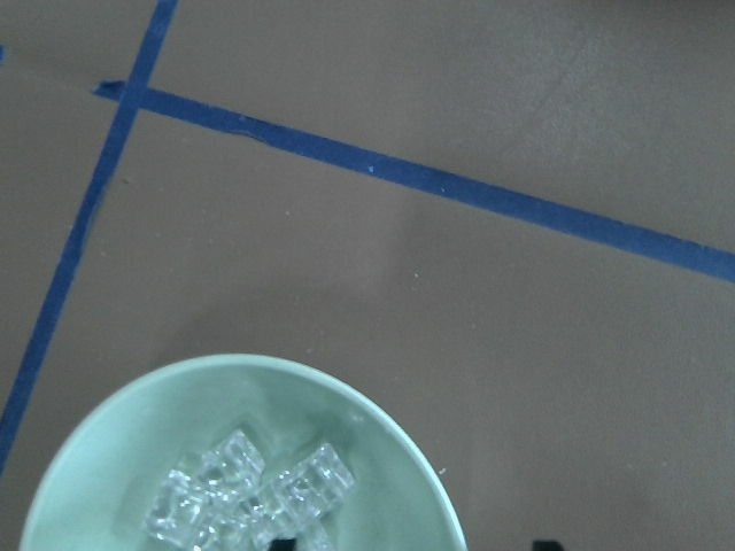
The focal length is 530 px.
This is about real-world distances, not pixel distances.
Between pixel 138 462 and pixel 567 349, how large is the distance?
0.162m

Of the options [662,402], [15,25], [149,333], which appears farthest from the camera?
[15,25]

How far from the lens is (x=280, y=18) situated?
0.750 feet

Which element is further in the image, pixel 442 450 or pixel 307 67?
pixel 307 67

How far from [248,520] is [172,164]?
0.483 ft

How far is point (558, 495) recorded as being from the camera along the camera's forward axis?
0.193 m

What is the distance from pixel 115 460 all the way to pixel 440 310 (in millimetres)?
130

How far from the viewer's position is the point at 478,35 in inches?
8.51

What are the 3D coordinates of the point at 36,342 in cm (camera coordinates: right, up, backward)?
(-14.2, -2.9, -22.6)

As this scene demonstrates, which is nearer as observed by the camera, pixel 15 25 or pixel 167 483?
pixel 167 483

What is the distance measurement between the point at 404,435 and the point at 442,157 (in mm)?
109

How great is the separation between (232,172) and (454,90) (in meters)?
0.098

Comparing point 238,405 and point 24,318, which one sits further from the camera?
point 24,318

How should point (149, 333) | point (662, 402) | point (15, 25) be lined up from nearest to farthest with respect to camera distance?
1. point (662, 402)
2. point (149, 333)
3. point (15, 25)

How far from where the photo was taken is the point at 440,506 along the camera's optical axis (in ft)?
0.639

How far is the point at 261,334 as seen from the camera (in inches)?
8.42

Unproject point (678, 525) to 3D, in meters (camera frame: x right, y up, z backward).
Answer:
(0.109, -0.089, -0.186)

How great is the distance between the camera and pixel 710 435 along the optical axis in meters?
0.188

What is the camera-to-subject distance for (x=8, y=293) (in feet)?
0.758

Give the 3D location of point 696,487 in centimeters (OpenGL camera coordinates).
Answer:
(11.6, -7.6, -18.7)

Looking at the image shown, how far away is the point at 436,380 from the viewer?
0.203 meters

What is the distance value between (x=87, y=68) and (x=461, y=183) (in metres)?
0.175

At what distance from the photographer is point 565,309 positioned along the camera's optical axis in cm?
20.0
